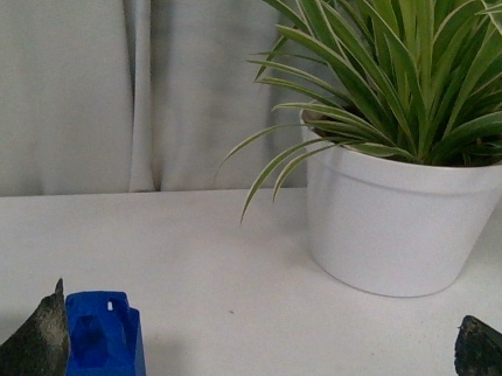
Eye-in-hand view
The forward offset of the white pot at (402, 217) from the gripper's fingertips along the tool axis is 23.3 centimetres.
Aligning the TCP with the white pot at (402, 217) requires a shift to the right.
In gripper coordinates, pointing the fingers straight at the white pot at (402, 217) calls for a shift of 13.4 centimetres right and 10.5 centimetres down.
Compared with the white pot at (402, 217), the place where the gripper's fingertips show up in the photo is lower.
